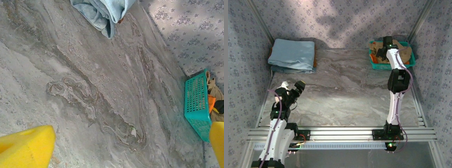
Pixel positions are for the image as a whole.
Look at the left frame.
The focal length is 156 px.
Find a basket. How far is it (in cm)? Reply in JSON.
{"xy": [196, 101], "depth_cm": 63.7}
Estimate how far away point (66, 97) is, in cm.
24.4
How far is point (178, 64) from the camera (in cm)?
74.2
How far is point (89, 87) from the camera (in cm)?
28.5
